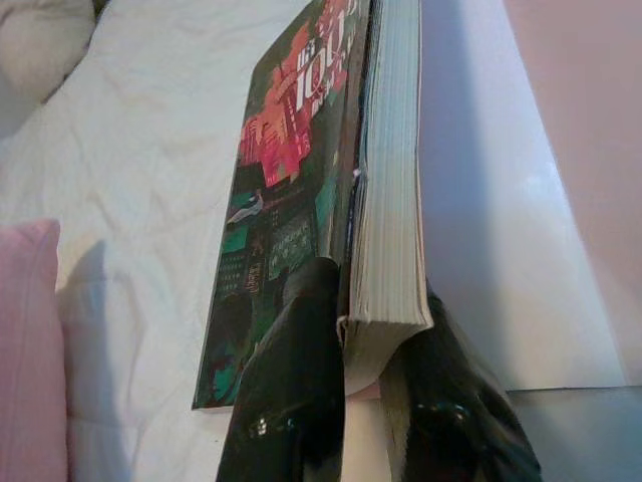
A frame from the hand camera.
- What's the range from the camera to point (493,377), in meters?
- Its depth is about 0.064 meters.
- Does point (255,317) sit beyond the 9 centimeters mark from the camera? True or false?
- true
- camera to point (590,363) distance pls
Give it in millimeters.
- Estimated at 91 millimeters.
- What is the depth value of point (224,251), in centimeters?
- I'd say 18.8 centimeters.
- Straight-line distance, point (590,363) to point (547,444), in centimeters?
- That's roughly 2.1 centimeters.
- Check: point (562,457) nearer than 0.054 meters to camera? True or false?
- false
